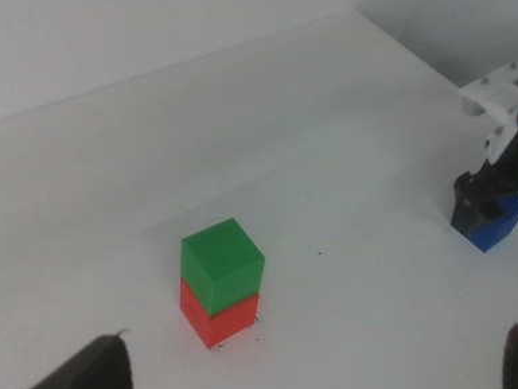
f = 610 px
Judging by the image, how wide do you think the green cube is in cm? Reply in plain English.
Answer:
The green cube: about 6.6 centimeters.
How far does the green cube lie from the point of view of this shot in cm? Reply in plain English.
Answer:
47.8 centimeters or so.
